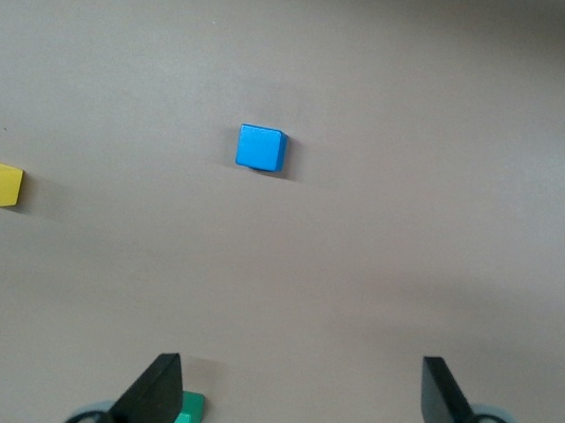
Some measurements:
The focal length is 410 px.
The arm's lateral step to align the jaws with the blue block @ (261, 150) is 7.2 cm to the left.
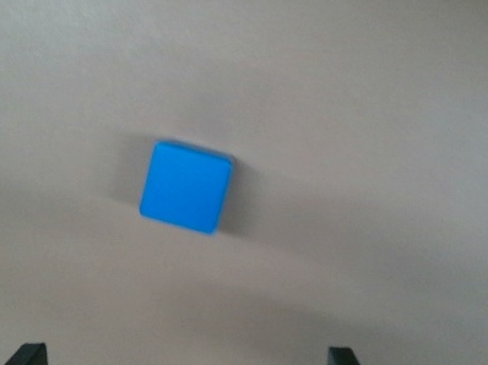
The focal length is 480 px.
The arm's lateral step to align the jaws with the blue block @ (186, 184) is 1.1 cm to the left.
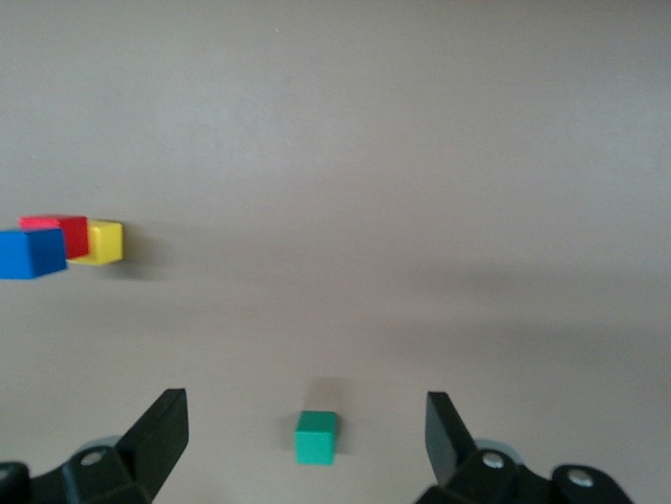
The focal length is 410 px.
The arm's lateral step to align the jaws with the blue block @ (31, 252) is 30.0 cm to the left.
